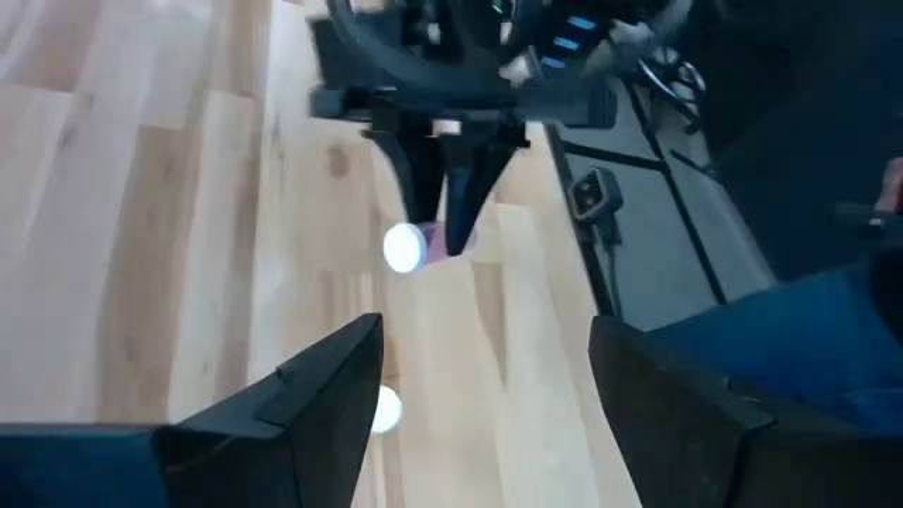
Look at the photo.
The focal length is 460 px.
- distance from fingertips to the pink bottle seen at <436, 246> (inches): 7
